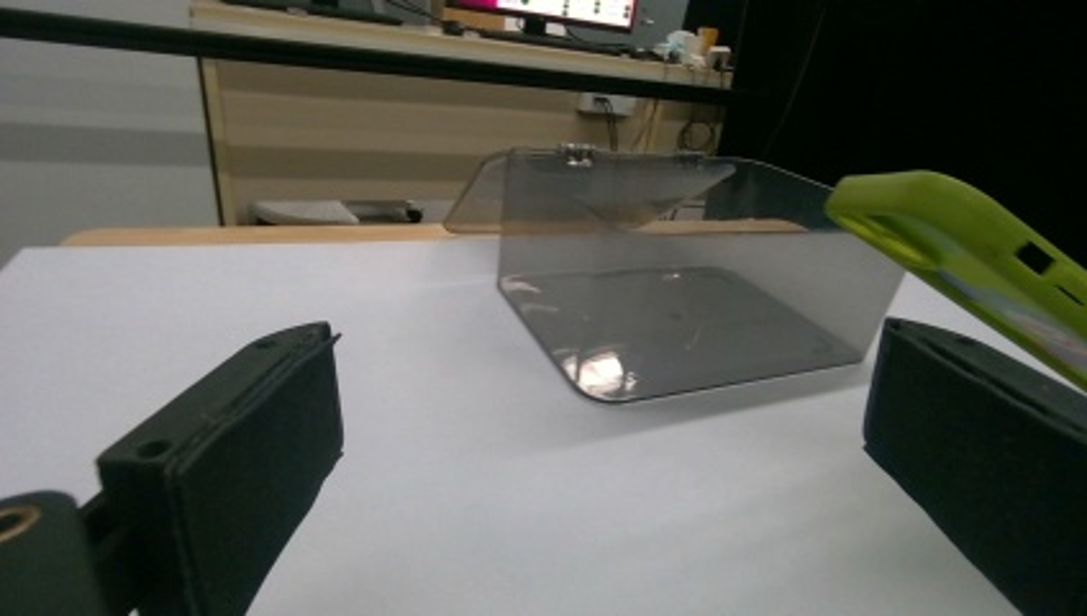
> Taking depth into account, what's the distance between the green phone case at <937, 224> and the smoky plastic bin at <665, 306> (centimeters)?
13.4 centimeters
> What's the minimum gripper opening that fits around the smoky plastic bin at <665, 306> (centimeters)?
25.9 centimeters
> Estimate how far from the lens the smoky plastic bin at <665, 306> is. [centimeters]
27.9 centimeters
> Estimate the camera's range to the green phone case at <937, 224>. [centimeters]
15.8 centimeters
